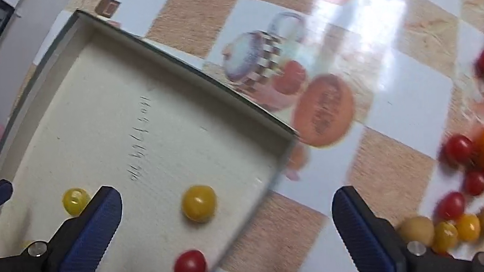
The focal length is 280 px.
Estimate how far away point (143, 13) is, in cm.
23.8
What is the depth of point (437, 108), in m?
0.168
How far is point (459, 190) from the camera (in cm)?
15.0
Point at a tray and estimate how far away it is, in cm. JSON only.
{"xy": [112, 111], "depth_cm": 21.4}
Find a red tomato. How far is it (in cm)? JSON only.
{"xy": [190, 266], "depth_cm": 16.1}
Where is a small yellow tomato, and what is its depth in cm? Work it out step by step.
Position in the image: (198, 200)
Opposite edges: (182, 203), (216, 203)
Apparent size = 216 - 182 = 34 px
Actual size ≈ 2.1 cm
Distance from the camera = focal length * actual size / apparent size = 280 * 2.1 / 34 = 17.3 cm
